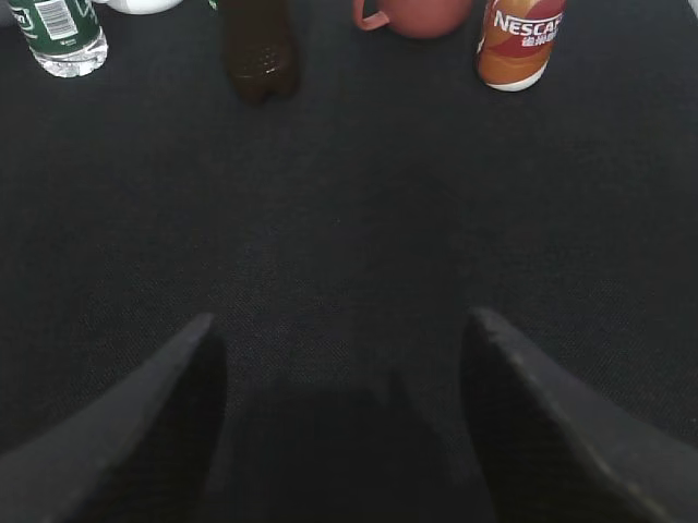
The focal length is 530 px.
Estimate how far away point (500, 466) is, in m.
0.097
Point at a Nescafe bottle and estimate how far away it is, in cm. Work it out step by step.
Position in the image: (520, 41)
Endpoints: (481, 35), (552, 49)
Span in the image = √((552 - 481)² + (49 - 35)²) = 72 px
Real span ≈ 5.1 cm
Depth = focal length · real span / span in the image = 530 · 5.1 / 72 = 37.5 cm
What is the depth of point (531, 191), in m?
0.340
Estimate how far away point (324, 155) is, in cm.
36.3
